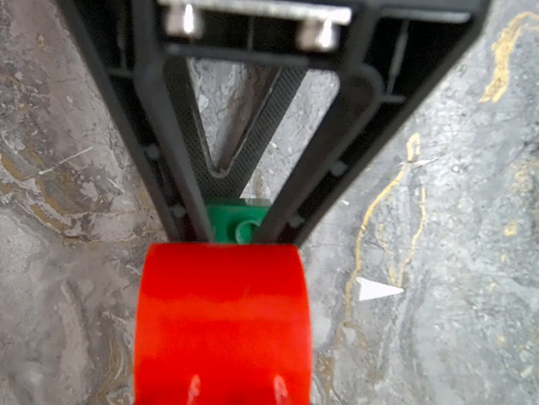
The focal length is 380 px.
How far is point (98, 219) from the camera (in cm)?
16.5
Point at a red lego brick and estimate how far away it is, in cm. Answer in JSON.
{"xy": [223, 335], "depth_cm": 7.0}
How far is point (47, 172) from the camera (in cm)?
16.4
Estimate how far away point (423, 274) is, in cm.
16.0
